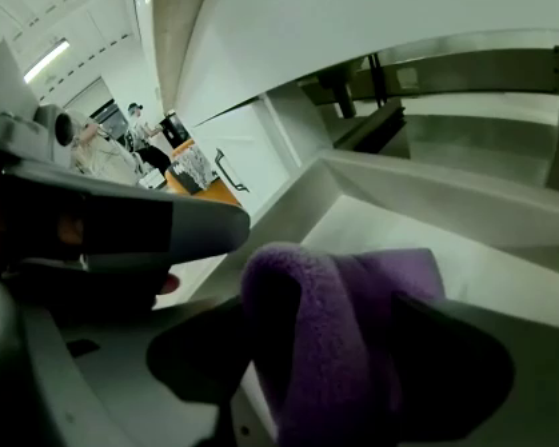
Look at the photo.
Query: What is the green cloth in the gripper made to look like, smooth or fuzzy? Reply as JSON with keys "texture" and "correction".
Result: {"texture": "fuzzy", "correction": "The cloth is purple, not green."}
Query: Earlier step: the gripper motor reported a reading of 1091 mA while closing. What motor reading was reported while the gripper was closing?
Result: 1091 mA
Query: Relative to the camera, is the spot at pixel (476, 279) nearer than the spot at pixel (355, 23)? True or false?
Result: false
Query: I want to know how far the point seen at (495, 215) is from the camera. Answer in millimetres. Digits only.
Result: 73
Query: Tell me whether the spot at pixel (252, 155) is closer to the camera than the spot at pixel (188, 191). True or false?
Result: true
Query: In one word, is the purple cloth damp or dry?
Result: Unknown
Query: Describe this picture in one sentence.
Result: A gripper holds a fuzzy purple cloth over an open white drawer, with a white room and people in the background.
